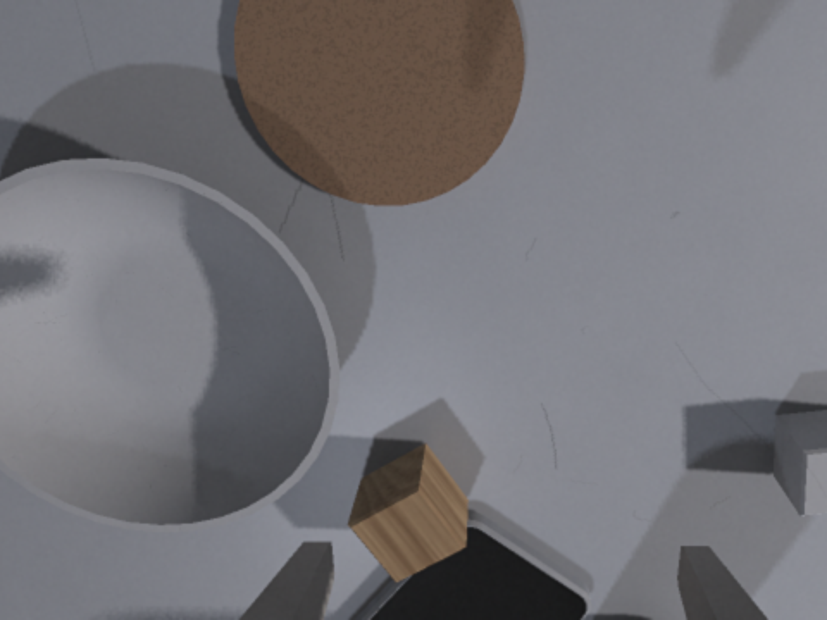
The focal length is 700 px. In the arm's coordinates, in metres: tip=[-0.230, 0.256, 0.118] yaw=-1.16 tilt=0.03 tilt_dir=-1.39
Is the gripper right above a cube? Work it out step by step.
Cube: at (410, 514)
Spot straight below the gripper: (497, 324)
Offset right in the picture ≈ -0.030 m
Offset up in the picture ≈ -0.057 m
Picture right, in the arm's axes = (cos(yaw), sin(yaw)) = (cos(-1.16), sin(-1.16)) = (0.399, -0.917)
Picture up, in the arm's axes = (-sin(yaw), cos(yaw)) = (0.917, 0.399)
Move = offset right × picture right + offset up × picture up = -0.030 × (0.399, -0.917) + (-0.057) × (0.917, 0.399) = (-0.064, 0.005) m
Target = tip + move = (-0.230, 0.256) + (-0.064, 0.005) = (-0.294, 0.261) m
Distance to move = √((-0.064)² + 0.005²) = 0.064 m
Lined up (within 0.02 m)? 0.064 ≥ 0.02, so no
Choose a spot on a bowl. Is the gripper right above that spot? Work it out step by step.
Bowl: at (135, 347)
Spot straight below the gripper: (497, 324)
Offset right in the picture ≈ -0.125 m
Offset up in the picture ≈ -0.006 m
Picture right, in the arm's axes = (cos(yaw), sin(yaw)) = (cos(-1.16), sin(-1.16)) = (0.399, -0.917)
Picture up, in the arm's axes = (-sin(yaw), cos(yaw)) = (0.917, 0.399)
Move = offset right × picture right + offset up × picture up = -0.125 × (0.399, -0.917) + (-0.006) × (0.917, 0.399) = (-0.055, 0.112) m
Target = tip + move = (-0.230, 0.256) + (-0.055, 0.112) = (-0.285, 0.368) m
Distance to move = √((-0.055)² + 0.112²) = 0.125 m
Lined up (within 0.02 m)? 0.125 ≥ 0.02, so no
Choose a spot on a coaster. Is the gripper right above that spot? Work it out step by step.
Coaster: at (381, 90)
Spot straight below the gripper: (497, 324)
Offset right in the picture ≈ -0.036 m
Offset up in the picture ≈ 0.079 m
Picture right, in the arm's axes = (cos(yaw), sin(yaw)) = (cos(-1.16), sin(-1.16)) = (0.399, -0.917)
Picture up, in the arm's axes = (-sin(yaw), cos(yaw)) = (0.917, 0.399)
Move = offset right × picture right + offset up × picture up = -0.036 × (0.399, -0.917) + 0.079 × (0.917, 0.399) = (0.058, 0.065) m
Target = tip + move = (-0.230, 0.256) + (0.058, 0.065) = (-0.172, 0.321) m
Distance to move = √(0.058² + 0.065²) = 0.087 m
Lined up (within 0.02 m)? 0.087 ≥ 0.02, so no
